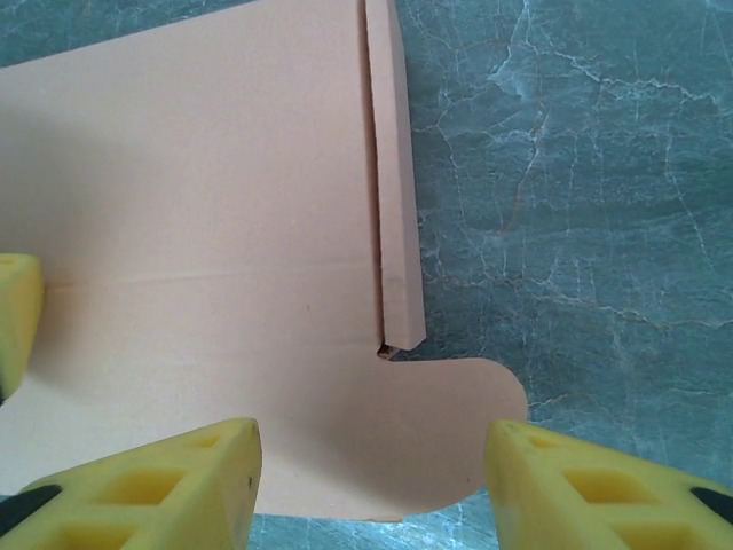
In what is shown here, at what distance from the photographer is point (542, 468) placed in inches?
2.71

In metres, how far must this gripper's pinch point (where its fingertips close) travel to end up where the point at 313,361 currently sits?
0.030

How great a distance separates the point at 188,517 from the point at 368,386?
0.057 metres

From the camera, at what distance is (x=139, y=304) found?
13.2cm

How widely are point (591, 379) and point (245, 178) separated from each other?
0.391ft

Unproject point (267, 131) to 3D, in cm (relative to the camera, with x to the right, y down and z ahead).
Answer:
(-2.9, -3.9, 12.4)

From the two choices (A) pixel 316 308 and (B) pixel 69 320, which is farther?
(B) pixel 69 320

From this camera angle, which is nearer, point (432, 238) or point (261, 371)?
point (261, 371)

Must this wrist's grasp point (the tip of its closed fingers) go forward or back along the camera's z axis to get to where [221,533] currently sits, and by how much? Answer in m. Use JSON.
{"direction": "back", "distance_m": 0.021}

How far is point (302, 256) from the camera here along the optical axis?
0.391ft

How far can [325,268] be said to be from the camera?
11.7 cm

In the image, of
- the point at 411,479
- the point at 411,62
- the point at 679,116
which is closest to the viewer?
the point at 411,479

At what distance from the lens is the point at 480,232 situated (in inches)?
5.82

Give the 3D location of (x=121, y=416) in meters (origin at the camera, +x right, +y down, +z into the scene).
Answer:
(-0.074, 0.043, 0.131)

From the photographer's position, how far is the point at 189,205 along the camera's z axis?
0.423 ft

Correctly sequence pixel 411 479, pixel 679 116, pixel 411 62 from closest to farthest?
pixel 411 479 < pixel 679 116 < pixel 411 62

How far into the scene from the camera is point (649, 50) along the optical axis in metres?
0.137

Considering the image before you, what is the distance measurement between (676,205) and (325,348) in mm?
112

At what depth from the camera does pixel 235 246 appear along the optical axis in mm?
124

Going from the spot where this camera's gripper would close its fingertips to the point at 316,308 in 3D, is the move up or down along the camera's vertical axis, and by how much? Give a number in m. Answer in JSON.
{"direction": "up", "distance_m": 0.025}

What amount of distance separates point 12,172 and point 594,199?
7.48 inches

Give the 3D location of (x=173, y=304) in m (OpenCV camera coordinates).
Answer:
(-0.057, 0.010, 0.129)

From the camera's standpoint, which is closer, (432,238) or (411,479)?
(411,479)

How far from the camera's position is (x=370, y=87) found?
0.118m

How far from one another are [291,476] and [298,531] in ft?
0.192

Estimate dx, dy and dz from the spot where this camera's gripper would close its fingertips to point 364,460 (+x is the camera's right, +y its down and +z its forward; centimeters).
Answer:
(-0.2, 1.2, 1.7)
